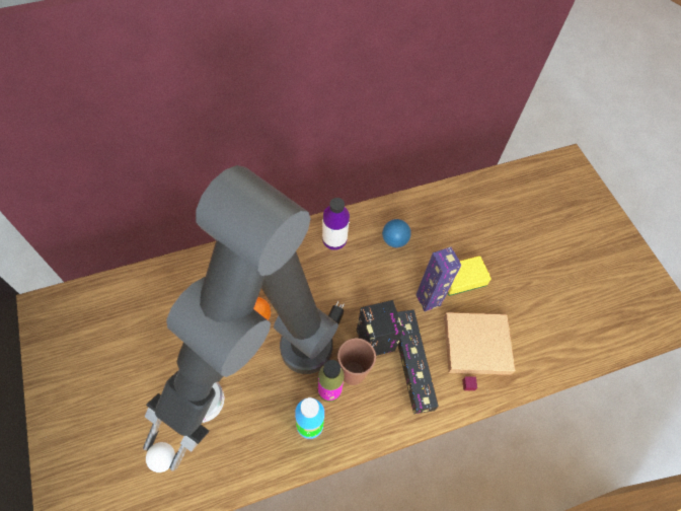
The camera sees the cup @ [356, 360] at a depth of 109.7cm.
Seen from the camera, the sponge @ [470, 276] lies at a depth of 117.7cm.
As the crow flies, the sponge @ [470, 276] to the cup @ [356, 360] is 30.7cm.
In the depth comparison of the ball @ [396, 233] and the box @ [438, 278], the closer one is the box.
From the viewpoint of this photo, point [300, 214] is 55.0cm away.
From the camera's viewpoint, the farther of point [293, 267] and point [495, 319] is point [495, 319].
